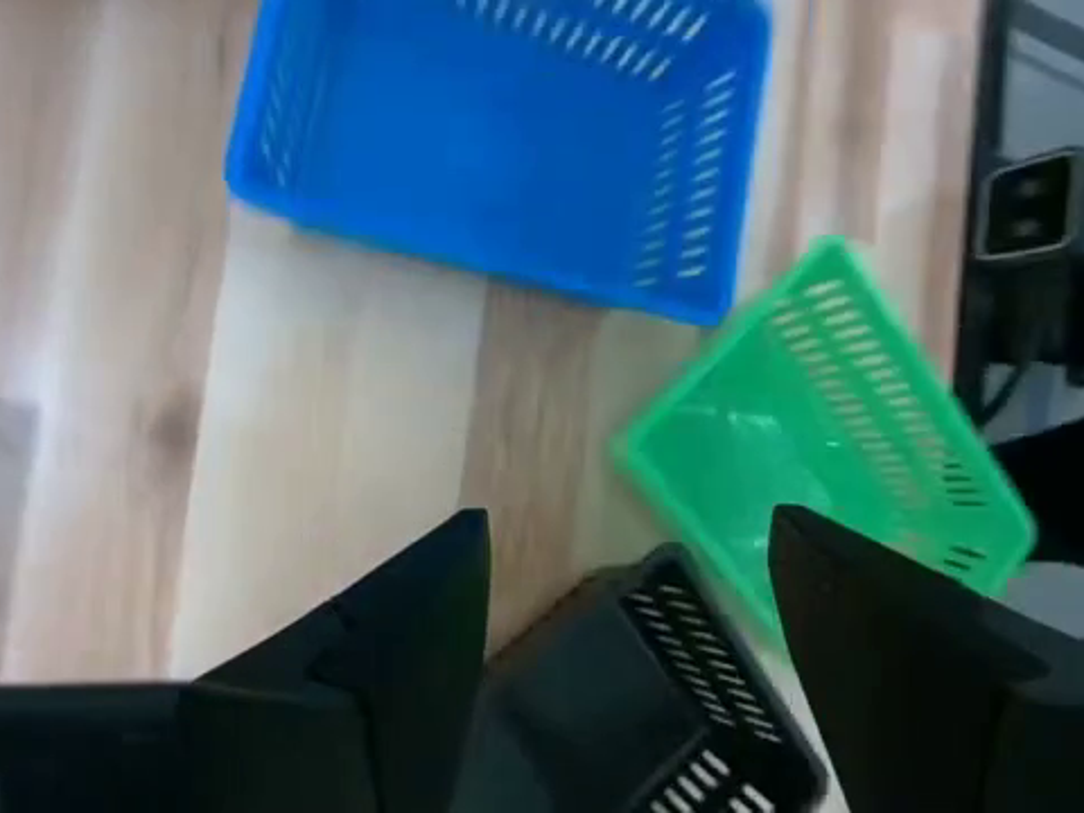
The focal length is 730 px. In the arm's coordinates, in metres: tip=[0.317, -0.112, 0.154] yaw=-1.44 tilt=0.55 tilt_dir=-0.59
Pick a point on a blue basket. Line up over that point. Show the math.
Blue basket: pixel (506, 136)
Going straight down, the gripper lands at: (420, 492)
Error right in the picture ≈ 0.029 m
Error up in the picture ≈ 0.130 m
Picture right, in the arm's axes = (cos(yaw), sin(yaw)) = (cos(-1.44), sin(-1.44)) = (0.130, -0.991)
Picture up, in the arm's axes = (-sin(yaw), cos(yaw)) = (0.991, 0.130)
Move = error right · picture right + error up · picture up = 0.029 · (0.130, -0.991) + 0.130 · (0.991, 0.130) = (0.133, -0.012) m
New position = tip + move = (0.317, -0.112) + (0.133, -0.012) = (0.450, -0.124) m
Distance to move = √(0.133² + (-0.012)²) = 0.134 m
Lined up before the move (within 0.02 m)? 0.134 ≥ 0.02, so no
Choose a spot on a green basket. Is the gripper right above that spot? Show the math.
Green basket: pixel (809, 418)
Going straight down, the gripper lands at: (420, 492)
Error right in the picture ≈ 0.166 m
Error up in the picture ≈ 0.029 m
Picture right, in the arm's axes = (cos(yaw), sin(yaw)) = (cos(-1.44), sin(-1.44)) = (0.130, -0.991)
Picture up, in the arm's axes = (-sin(yaw), cos(yaw)) = (0.991, 0.130)
Move = error right · picture right + error up · picture up = 0.166 · (0.130, -0.991) + 0.029 · (0.991, 0.130) = (0.050, -0.161) m
New position = tip + move = (0.317, -0.112) + (0.050, -0.161) = (0.367, -0.273) m
Distance to move = √(0.050² + (-0.161)²) = 0.169 m
Lined up (within 0.02 m)? 0.169 ≥ 0.02, so no
